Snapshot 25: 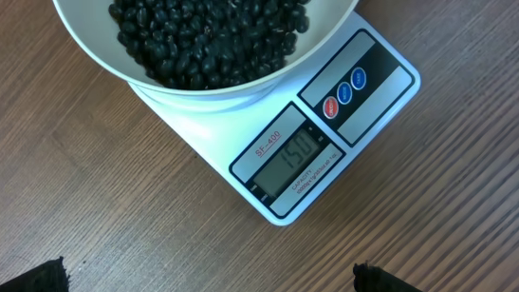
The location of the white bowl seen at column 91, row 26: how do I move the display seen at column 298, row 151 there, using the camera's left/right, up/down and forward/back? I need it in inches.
left by 5.2 inches, then up by 2.8 inches, then back by 1.8 inches
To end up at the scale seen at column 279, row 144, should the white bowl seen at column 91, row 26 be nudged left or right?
right
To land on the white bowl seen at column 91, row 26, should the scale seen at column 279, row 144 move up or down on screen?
up
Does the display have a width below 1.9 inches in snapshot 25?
yes
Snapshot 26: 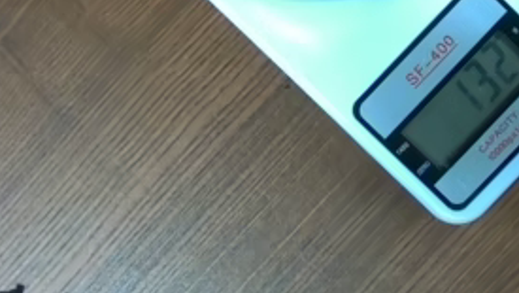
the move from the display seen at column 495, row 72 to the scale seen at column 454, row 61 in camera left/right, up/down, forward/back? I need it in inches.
left by 0.6 inches, then up by 0.2 inches, then forward by 0.0 inches
